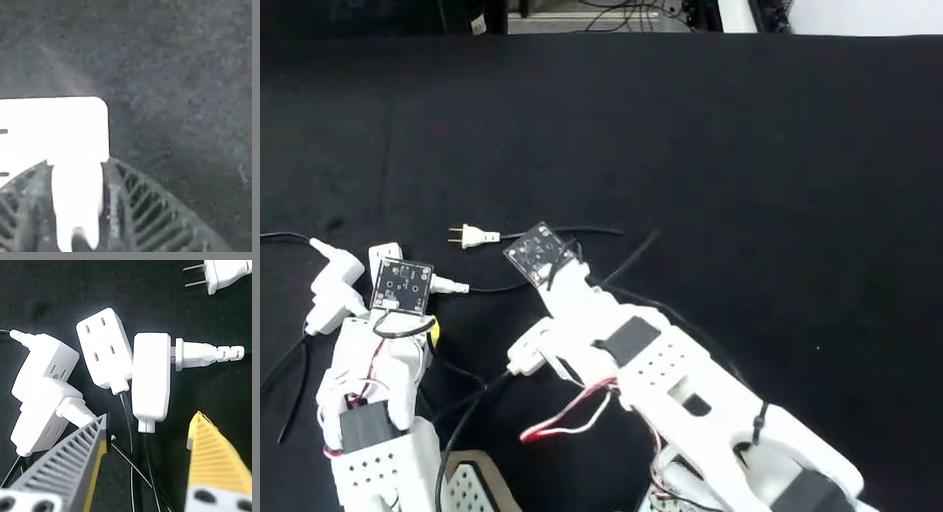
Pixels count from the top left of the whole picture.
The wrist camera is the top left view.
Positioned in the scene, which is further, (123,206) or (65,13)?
(65,13)

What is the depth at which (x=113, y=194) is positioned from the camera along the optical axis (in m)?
0.116

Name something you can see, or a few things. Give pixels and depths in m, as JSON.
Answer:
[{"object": "small white plug", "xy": [78, 205], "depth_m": 0.118}, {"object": "flat white outlet block", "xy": [20, 142], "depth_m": 0.133}]

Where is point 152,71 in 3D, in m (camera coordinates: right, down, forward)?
(0.008, -0.017, 0.150)

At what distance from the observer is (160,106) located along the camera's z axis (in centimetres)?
15.0

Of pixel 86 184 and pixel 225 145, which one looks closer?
pixel 86 184

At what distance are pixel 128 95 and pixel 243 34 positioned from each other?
0.039 m

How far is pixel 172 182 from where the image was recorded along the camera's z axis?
15.2 centimetres

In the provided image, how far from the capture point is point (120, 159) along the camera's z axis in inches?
5.95

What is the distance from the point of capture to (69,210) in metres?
0.118

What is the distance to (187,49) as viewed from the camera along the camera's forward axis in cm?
14.9

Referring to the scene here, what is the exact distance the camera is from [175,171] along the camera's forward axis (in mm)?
151

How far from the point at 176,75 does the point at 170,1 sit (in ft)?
0.072

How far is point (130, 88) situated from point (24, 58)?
3.3 cm

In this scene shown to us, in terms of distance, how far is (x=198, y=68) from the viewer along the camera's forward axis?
149mm

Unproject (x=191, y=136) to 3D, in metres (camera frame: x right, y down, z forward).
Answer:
(0.020, 0.003, 0.151)

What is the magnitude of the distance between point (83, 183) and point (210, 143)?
4.8cm
